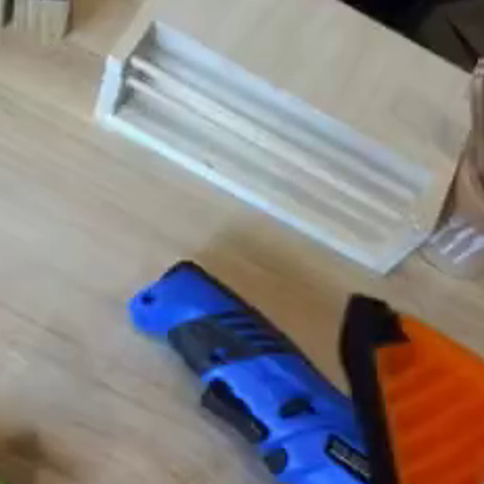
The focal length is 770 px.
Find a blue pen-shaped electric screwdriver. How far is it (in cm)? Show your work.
Position in the image: (271, 394)
Endpoints: (254, 444), (322, 378)
Apparent size = √((322 - 254)² + (444 - 378)²) = 95 px
Physical size ≈ 4.4 cm
Distance = focal length · physical size / apparent size = 770 · 4.4 / 95 = 35.7 cm
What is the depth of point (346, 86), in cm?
42.5
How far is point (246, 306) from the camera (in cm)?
37.9
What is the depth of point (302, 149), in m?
0.422
